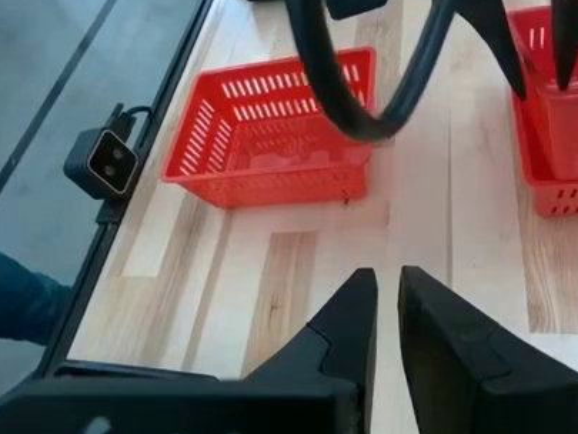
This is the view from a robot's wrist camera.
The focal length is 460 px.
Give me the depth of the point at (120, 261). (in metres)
Roughly 0.394 m.
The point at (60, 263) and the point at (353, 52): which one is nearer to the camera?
The point at (353, 52).
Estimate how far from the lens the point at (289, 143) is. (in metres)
Roughly 0.403 m.
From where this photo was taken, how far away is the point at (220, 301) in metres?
Roughly 0.341 m.
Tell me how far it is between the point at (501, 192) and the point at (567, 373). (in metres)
Roughly 0.278 m.
